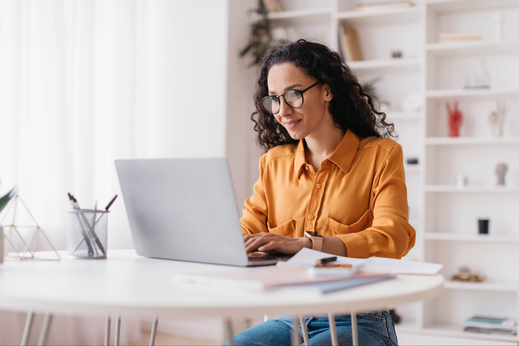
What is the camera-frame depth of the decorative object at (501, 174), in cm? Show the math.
Edge pixels: (502, 162), (498, 185)
Real size across the view ≈ 14.6 cm
Size in pixels = √((502 - 498)² + (185 - 162)²) = 23 px
Focal length ≈ 500 px
Depth = focal length × real size / size in pixels = 500 × 14.6 / 23 = 317.4 cm
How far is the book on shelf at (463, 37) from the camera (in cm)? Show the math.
Edge pixels: (438, 37), (482, 37)
Real size across the view ≈ 28.3 cm
Size in pixels = 482 - 438 = 44 px
Depth = focal length × real size / size in pixels = 500 × 28.3 / 44 = 321.6 cm
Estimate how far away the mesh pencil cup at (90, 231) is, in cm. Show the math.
Edge pixels: (88, 209), (88, 258)
Real size across the view ≈ 10.9 cm
Size in pixels = 258 - 209 = 49 px
Depth = focal length × real size / size in pixels = 500 × 10.9 / 49 = 111.2 cm
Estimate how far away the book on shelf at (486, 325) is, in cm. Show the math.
Edge pixels: (465, 323), (516, 327)
Real size across the view ≈ 31.5 cm
Size in pixels = √((516 - 465)² + (327 - 323)²) = 51 px
Depth = focal length × real size / size in pixels = 500 × 31.5 / 51 = 308.8 cm
